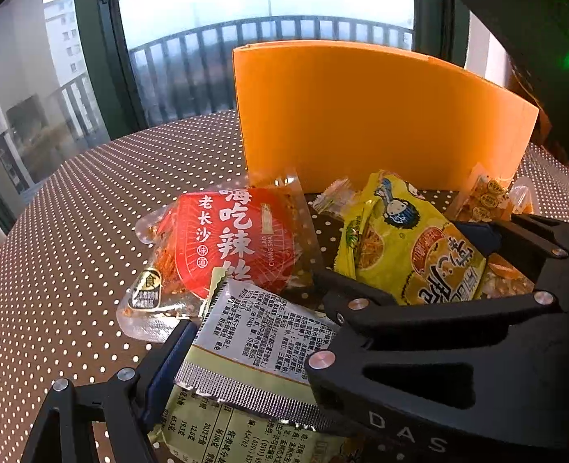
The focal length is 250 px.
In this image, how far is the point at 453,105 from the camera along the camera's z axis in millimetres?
130

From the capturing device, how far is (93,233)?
0.192 meters

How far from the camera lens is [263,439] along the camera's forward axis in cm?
5.7

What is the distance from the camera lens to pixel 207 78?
1.594 meters

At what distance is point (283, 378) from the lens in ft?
0.228

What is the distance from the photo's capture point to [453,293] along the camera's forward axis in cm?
8.8

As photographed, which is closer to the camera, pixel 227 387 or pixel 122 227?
pixel 227 387

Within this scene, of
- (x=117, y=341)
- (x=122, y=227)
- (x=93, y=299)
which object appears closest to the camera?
(x=117, y=341)

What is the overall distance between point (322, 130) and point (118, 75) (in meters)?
0.570

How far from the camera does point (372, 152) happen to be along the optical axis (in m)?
0.163

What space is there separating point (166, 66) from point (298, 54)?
78.06 inches

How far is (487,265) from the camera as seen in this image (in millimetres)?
89

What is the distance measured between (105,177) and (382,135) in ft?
1.072

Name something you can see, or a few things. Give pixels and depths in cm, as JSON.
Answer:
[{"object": "brown dotted table", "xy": [73, 237], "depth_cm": 19.2}, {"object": "pale green packet", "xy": [262, 331], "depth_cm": 7.9}]

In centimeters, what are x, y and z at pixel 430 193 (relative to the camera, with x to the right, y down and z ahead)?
(12.4, -3.5, 18.9)

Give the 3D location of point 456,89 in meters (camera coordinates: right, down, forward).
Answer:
(0.115, -0.099, 0.121)

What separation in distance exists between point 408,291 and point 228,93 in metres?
2.001

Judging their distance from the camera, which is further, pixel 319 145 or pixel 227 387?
pixel 319 145
